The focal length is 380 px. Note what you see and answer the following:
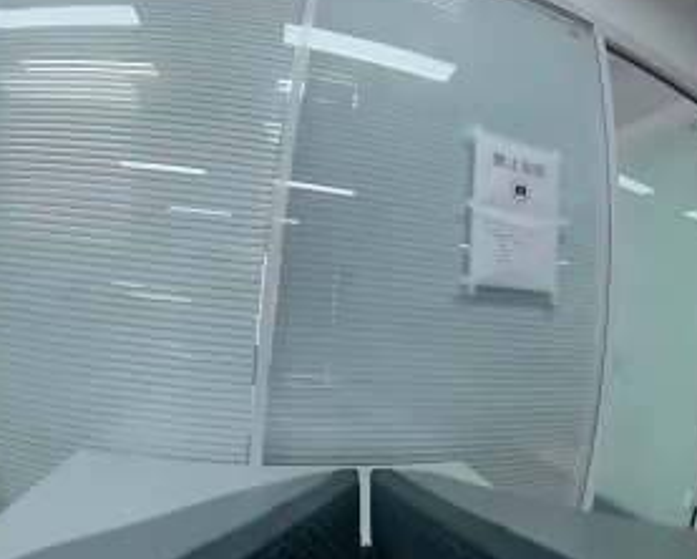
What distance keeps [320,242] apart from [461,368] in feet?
1.601

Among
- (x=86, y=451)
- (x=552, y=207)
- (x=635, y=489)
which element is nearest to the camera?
(x=86, y=451)

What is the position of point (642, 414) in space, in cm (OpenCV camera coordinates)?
(106.3, 49.3, 111.7)

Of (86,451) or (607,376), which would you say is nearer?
(86,451)

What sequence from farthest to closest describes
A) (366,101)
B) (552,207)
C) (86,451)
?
(552,207)
(366,101)
(86,451)

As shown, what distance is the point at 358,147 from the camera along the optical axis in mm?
917

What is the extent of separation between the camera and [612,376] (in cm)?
104.3

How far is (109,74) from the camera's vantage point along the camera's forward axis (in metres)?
0.796

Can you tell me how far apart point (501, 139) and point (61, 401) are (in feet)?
4.333

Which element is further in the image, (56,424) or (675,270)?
(675,270)

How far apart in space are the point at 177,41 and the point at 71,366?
2.732 feet

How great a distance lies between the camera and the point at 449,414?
940mm

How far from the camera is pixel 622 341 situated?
1.088m

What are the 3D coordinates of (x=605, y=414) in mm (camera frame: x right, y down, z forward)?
(821, 436, 1035)

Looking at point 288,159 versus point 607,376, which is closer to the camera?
point 288,159

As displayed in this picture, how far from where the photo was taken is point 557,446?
101.0 centimetres

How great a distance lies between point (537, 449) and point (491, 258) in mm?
590

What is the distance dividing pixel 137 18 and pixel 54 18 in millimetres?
252

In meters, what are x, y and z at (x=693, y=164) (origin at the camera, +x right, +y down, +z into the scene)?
(1.471, -0.494, 1.237)

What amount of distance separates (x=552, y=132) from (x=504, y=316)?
595 mm

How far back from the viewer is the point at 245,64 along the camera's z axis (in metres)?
0.866

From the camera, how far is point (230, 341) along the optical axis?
838mm

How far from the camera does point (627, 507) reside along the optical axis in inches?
43.72
